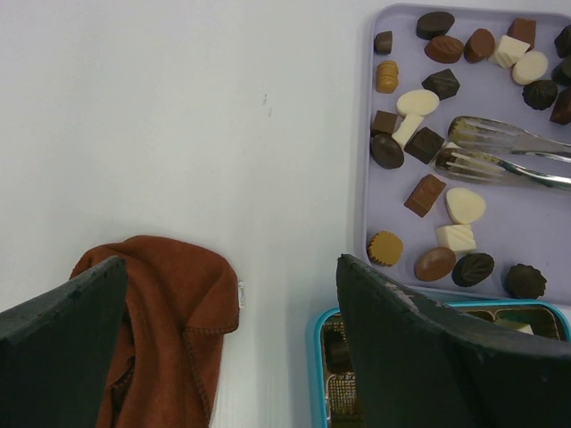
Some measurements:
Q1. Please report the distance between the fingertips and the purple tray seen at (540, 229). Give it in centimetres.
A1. 34.2

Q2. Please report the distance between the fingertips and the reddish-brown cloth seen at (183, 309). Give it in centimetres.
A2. 20.7

